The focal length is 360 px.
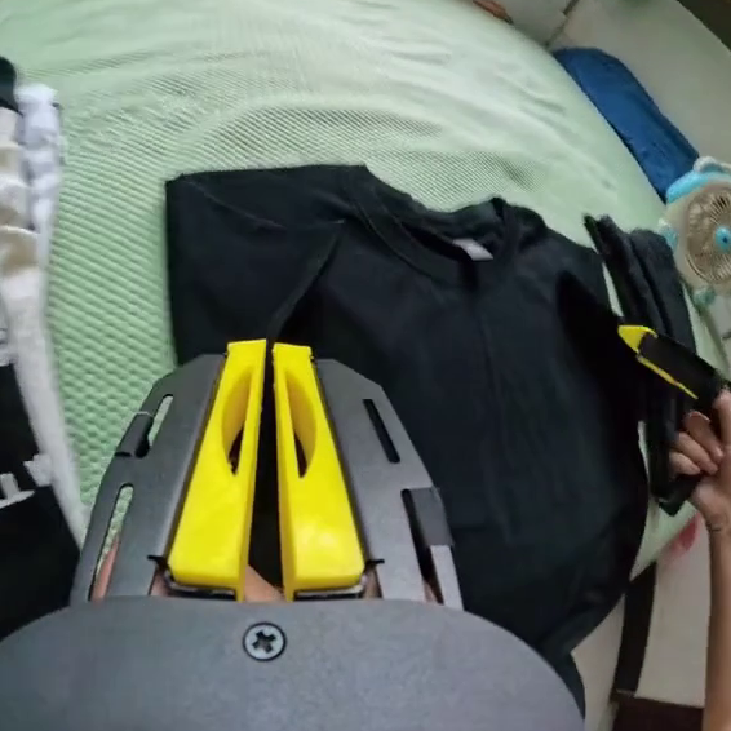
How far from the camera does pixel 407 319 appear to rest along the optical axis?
1.100ft

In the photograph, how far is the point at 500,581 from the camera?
1.016 feet

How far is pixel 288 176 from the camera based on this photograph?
12.26 inches

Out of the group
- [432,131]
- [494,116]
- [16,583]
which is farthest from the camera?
[494,116]

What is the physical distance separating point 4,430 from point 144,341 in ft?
0.428

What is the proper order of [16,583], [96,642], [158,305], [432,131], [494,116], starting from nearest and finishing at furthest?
[96,642]
[16,583]
[158,305]
[432,131]
[494,116]

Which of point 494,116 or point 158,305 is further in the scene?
point 494,116

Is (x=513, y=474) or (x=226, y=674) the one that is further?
(x=513, y=474)

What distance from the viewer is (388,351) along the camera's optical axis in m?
0.316

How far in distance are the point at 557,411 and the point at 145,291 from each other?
0.438 m

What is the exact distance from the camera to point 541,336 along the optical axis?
0.419m

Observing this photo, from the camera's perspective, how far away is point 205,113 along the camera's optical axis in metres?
0.297

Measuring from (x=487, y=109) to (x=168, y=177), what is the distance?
0.602m

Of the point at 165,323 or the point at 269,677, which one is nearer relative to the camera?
the point at 269,677

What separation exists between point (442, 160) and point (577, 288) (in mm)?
250

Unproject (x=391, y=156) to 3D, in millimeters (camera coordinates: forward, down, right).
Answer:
(392, -244, 42)

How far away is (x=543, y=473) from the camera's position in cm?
36.8

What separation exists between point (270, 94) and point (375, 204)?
189mm

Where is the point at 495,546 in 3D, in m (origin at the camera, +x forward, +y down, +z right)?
(0.317, 0.169, 0.132)

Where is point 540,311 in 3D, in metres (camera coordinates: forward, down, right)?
(0.429, -0.064, 0.219)

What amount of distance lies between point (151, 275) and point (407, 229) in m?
0.252

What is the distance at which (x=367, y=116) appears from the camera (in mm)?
399

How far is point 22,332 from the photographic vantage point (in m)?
0.111
